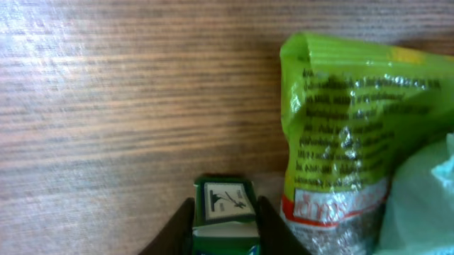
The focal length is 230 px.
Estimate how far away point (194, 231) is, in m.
0.073
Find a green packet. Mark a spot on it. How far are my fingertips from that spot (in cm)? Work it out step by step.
Where the fingertips would meet: at (225, 209), depth ≈ 9.5 cm
Green packet: at (224, 229), depth ≈ 7.4 cm
Forward = object depth - fingertip depth = 7.4 - 9.5 = -2.1 cm
Right of the fingertips ≈ 0.0 cm
Down from the fingertips ≈ -0.1 cm
Distance = sqrt(forward^2 + right^2 + down^2) = sqrt((-2.1)^2 + 0.0^2 + (-0.1)^2) = 2.1 cm
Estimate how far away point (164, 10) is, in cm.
8.0
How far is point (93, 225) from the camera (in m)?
0.103
